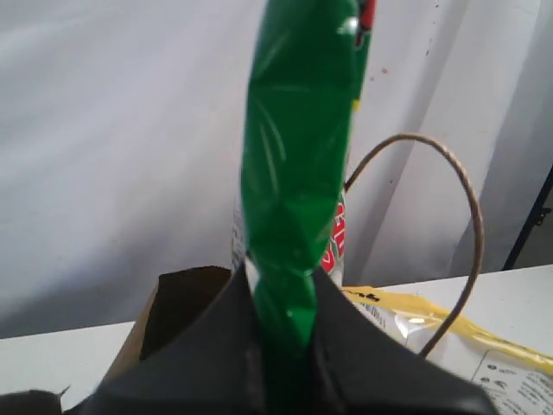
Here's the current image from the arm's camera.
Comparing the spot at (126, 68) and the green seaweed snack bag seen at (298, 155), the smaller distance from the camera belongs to the green seaweed snack bag seen at (298, 155).
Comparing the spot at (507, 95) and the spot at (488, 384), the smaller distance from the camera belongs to the spot at (488, 384).
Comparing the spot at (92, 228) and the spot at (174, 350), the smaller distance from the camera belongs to the spot at (174, 350).
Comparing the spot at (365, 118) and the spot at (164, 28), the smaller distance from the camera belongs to the spot at (164, 28).
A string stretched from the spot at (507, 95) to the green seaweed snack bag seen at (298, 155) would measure 669 millimeters.
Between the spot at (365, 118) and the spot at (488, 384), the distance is 453 millimeters.
